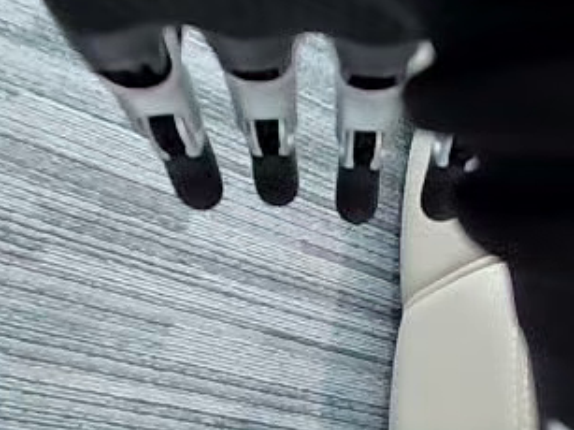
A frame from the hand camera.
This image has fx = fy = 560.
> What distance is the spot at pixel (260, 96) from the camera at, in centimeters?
That's 14.2 centimeters.
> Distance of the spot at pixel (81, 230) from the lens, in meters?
Its depth is about 0.458 meters.
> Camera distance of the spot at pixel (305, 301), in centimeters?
The depth is 50.6 centimeters.
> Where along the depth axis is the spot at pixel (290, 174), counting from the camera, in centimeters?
The spot at pixel (290, 174) sits about 18.9 centimeters away.
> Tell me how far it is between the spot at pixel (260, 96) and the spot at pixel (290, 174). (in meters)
It comes to 0.050 meters.
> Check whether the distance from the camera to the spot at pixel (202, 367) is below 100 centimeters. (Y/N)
Y
